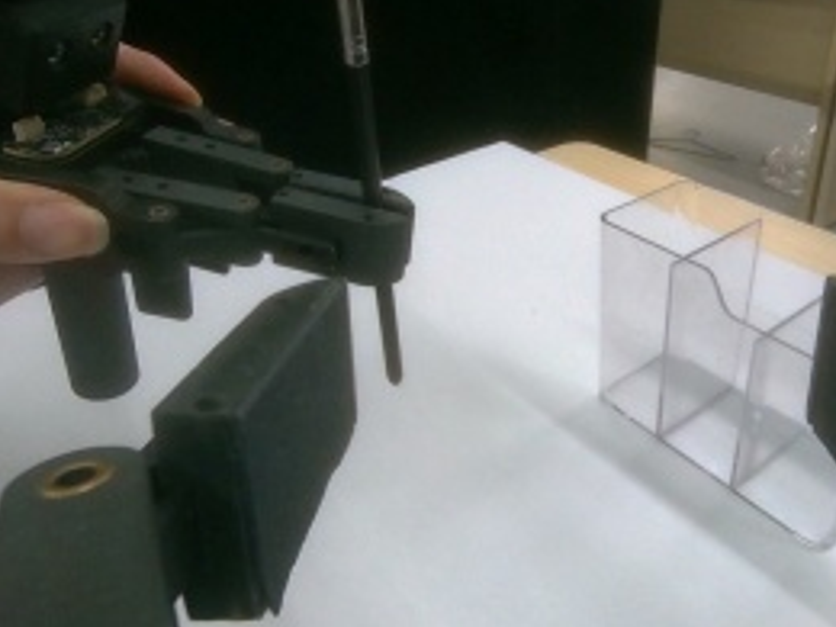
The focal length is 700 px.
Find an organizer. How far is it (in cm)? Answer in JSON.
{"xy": [712, 278], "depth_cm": 26.0}
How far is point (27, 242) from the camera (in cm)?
17.7
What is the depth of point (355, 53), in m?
0.180
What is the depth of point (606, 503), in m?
0.295
